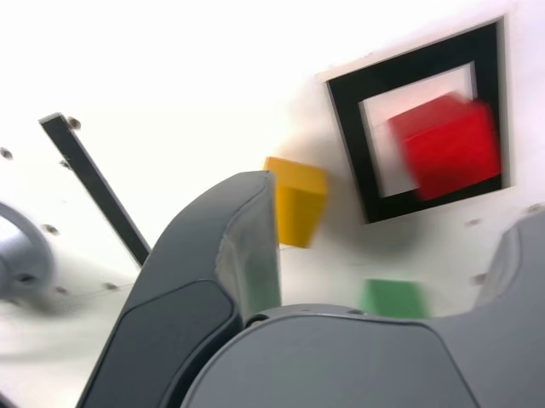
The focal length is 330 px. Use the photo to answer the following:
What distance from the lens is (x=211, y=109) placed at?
213 mm

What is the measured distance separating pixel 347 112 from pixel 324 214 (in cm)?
7.5

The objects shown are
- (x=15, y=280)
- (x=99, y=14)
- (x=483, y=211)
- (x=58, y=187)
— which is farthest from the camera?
(x=15, y=280)

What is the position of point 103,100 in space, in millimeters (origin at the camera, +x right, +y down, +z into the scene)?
(-109, -68, 216)

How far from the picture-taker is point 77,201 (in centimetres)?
25.6

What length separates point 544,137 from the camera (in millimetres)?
203

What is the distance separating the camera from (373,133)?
0.693 feet

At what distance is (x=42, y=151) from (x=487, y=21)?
29.5cm

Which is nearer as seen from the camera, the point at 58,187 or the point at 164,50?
the point at 164,50

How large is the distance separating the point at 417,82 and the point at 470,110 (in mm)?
42

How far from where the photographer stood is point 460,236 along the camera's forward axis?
0.796 feet

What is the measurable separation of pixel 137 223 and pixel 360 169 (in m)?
0.174

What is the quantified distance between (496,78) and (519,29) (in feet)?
0.082

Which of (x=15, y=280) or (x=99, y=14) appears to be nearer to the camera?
(x=99, y=14)

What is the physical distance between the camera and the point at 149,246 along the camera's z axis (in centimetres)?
27.2

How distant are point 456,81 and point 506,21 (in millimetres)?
35

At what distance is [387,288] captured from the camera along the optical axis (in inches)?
10.30

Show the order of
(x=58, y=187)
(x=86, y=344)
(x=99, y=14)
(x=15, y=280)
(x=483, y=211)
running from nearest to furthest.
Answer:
1. (x=99, y=14)
2. (x=483, y=211)
3. (x=58, y=187)
4. (x=15, y=280)
5. (x=86, y=344)

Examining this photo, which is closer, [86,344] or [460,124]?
[460,124]

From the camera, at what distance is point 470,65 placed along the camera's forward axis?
188 millimetres

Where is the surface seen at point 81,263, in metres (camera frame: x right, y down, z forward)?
(-0.165, 0.052, 0.288)

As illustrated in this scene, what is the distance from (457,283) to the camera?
264mm

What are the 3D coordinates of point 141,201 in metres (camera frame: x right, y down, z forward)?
(-0.097, -0.003, 0.251)
